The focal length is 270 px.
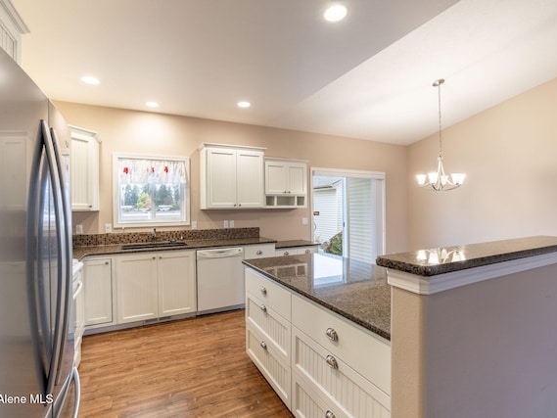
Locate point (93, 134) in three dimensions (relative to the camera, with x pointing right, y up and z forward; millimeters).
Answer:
(-2223, 890, 3068)

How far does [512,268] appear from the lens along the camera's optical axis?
1120mm

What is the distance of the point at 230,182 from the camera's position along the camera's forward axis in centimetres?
382

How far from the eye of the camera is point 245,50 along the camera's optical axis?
7.55 feet

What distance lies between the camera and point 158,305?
312 centimetres

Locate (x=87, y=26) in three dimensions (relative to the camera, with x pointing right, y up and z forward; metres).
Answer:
(-1.45, 1.38, 1.94)

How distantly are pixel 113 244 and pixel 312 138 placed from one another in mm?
3592

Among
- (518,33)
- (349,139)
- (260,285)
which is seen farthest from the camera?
(349,139)

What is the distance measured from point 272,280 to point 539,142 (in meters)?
4.81

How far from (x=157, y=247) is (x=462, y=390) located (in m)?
3.20

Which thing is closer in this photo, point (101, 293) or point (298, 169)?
point (101, 293)

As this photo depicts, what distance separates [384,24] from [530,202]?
3989 mm

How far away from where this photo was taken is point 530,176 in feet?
14.0

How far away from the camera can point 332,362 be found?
1.32 meters

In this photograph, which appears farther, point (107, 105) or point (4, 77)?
point (107, 105)

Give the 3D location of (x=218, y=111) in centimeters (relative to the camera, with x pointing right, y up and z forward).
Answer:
(-84, 136, 366)

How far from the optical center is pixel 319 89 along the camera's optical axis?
3062 mm

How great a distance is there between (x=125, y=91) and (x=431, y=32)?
3263 millimetres

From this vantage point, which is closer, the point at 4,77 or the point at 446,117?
the point at 4,77

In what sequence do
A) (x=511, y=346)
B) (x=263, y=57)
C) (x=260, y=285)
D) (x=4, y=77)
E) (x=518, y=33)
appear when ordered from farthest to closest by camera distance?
(x=518, y=33)
(x=263, y=57)
(x=260, y=285)
(x=511, y=346)
(x=4, y=77)

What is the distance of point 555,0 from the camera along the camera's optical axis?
2.55 metres

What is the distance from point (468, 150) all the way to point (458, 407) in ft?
17.0

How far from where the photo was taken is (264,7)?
183 centimetres
